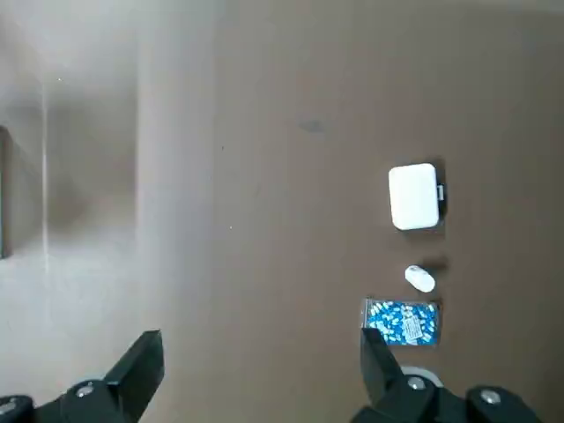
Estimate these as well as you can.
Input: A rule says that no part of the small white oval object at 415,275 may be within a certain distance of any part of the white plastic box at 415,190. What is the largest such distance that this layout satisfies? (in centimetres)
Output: 7.1
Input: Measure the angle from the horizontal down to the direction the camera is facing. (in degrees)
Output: 84
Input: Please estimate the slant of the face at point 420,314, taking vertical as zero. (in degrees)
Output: 84
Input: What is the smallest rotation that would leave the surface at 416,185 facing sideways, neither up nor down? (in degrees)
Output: 82
